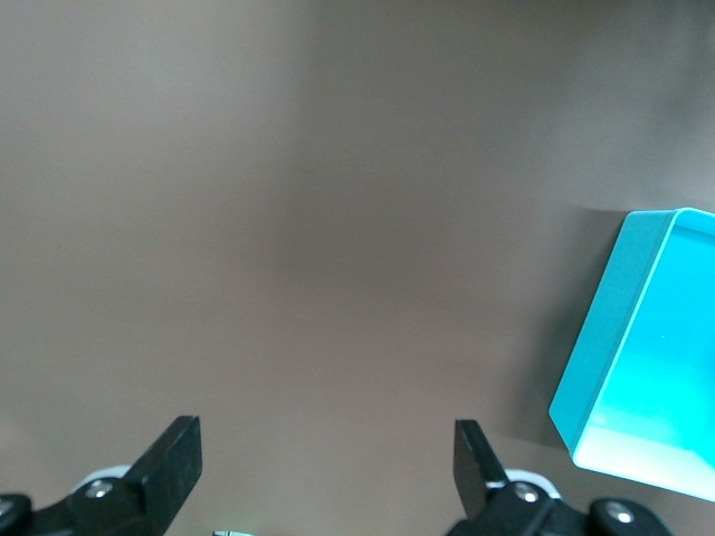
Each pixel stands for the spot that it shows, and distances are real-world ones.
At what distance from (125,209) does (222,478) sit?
0.410 metres

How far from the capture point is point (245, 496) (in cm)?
64.5

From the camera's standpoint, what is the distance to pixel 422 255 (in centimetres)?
55.9

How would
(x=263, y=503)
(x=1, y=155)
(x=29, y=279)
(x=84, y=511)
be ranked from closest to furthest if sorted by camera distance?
(x=84, y=511) → (x=1, y=155) → (x=29, y=279) → (x=263, y=503)

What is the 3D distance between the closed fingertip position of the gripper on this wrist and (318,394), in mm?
459

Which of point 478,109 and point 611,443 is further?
point 611,443

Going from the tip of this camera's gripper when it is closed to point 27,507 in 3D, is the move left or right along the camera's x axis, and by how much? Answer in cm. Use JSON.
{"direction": "left", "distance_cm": 6.8}

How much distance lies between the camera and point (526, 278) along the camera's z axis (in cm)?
56.4

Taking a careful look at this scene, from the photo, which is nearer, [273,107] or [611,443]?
[273,107]

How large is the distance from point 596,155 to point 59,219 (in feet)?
2.253

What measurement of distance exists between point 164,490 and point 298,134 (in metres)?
0.468

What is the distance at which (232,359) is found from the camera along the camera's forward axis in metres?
0.596

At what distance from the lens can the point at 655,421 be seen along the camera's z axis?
24.02 inches

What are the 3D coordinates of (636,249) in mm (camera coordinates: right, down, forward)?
(322, -24, 499)

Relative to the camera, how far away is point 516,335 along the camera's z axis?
22.88 inches

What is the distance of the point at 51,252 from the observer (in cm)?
56.8

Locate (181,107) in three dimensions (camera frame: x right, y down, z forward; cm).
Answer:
(-21.9, -19.8, 52.5)

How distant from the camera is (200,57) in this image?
51.2 cm

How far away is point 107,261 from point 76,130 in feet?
0.553

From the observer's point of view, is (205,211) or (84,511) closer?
(84,511)

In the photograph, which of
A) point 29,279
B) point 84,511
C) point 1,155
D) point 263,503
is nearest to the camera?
point 84,511

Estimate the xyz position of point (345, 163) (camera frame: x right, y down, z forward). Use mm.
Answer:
(-18, -132, 536)

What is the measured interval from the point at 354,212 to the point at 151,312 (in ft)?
1.007

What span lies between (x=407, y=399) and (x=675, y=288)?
0.386m

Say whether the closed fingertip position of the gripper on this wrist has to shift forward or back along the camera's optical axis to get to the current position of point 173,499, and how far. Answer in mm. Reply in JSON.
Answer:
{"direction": "back", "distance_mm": 37}

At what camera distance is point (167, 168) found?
0.541 meters

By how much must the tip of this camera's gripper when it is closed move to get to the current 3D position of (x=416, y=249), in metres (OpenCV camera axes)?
(0.083, -0.086, 0.394)
